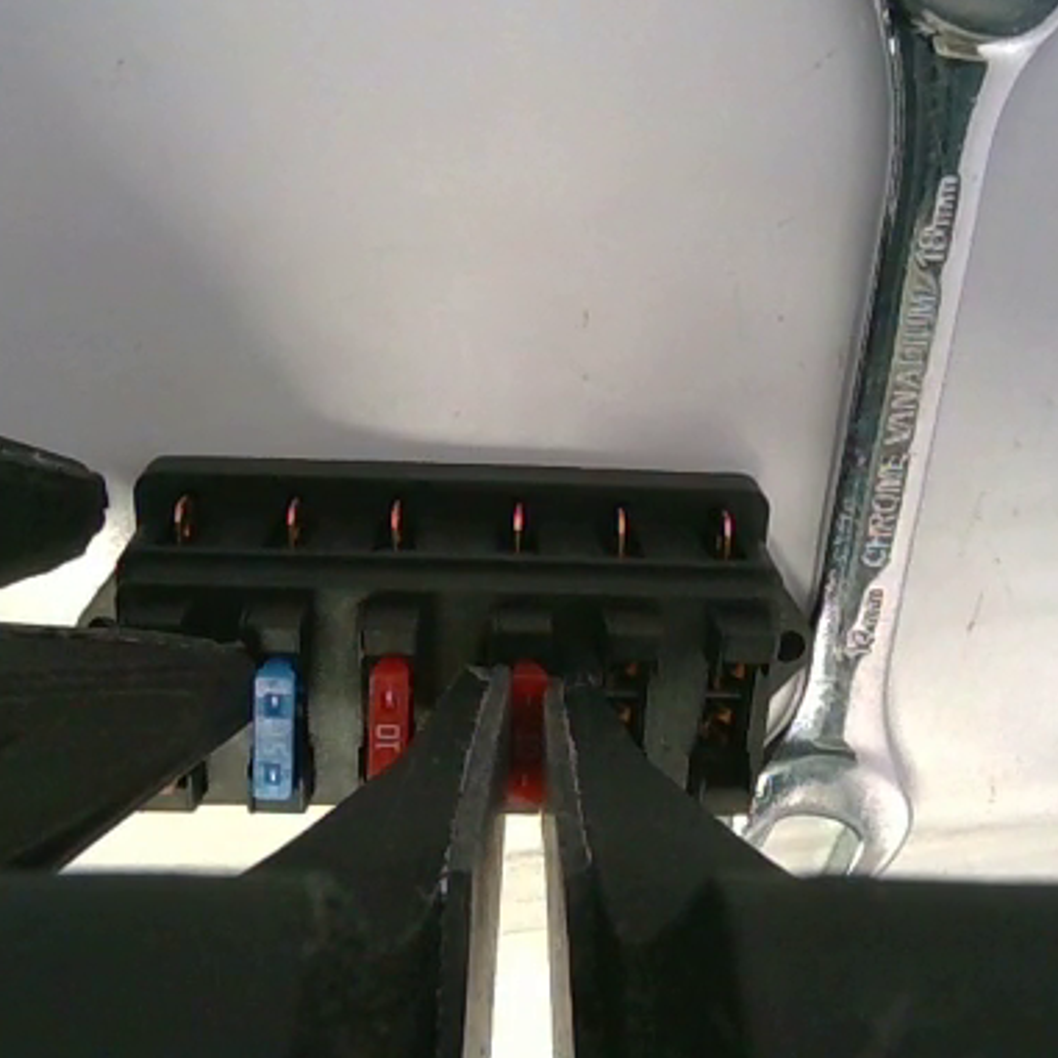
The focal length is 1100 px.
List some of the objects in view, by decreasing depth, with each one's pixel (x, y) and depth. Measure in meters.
- black fuse box: [662, 590], 0.152 m
- blue blade fuse: [273, 745], 0.147 m

